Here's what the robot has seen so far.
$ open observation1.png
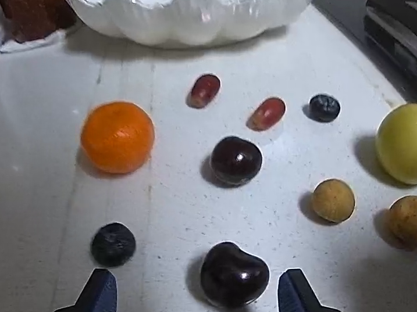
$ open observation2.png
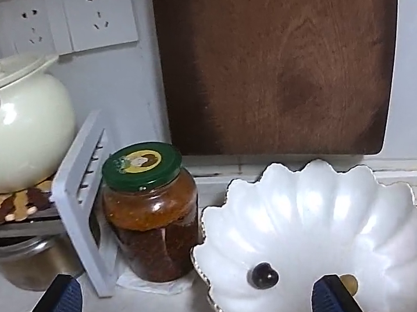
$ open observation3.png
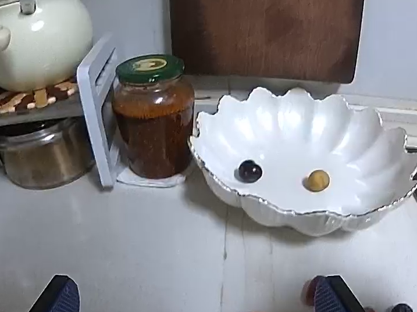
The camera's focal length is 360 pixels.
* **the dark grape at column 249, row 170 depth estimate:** 433 millimeters
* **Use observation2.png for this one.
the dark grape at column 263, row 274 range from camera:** 368 millimeters
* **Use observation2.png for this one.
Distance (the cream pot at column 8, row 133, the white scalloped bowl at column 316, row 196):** 378 millimeters
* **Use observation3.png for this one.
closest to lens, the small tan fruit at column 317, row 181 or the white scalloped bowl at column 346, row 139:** the small tan fruit
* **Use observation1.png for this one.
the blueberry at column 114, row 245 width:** 24 millimeters
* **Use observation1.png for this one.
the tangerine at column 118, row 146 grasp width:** 43 millimeters
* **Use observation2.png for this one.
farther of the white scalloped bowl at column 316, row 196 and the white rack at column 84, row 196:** the white scalloped bowl
